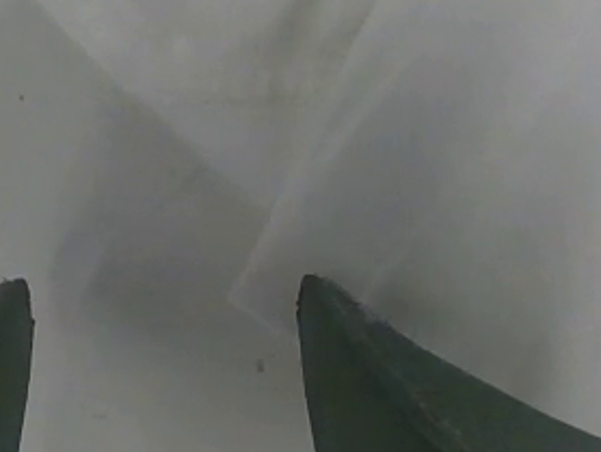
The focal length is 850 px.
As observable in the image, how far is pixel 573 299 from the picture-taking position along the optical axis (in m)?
0.194

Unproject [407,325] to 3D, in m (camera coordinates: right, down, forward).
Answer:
(0.022, 0.021, 0.187)

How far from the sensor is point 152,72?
0.499ft

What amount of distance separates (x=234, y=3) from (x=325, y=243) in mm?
52

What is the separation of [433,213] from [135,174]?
6.1cm

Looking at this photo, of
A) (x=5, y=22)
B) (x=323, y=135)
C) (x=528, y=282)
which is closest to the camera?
(x=5, y=22)

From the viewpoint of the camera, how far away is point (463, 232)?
0.181 m

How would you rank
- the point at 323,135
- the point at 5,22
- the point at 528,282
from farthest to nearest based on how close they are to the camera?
the point at 528,282
the point at 323,135
the point at 5,22

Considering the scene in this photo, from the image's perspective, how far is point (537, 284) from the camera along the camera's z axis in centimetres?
19.1

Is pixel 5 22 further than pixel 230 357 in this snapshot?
No

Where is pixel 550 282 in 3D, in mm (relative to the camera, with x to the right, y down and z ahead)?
(53, 12, 191)

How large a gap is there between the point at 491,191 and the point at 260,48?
5.7cm

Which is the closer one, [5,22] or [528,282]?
[5,22]

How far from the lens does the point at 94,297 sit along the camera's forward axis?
168mm

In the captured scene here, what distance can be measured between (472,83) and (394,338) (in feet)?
0.223

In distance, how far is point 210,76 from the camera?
0.509 feet

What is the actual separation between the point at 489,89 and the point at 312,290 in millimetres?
56

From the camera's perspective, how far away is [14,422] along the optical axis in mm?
128

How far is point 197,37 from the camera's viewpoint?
0.497 ft

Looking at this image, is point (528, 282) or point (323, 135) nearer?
point (323, 135)

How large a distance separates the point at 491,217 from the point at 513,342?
3.2 centimetres

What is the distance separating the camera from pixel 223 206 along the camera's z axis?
0.546ft

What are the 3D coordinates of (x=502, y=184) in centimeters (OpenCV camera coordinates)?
(4.0, -0.8, 17.9)
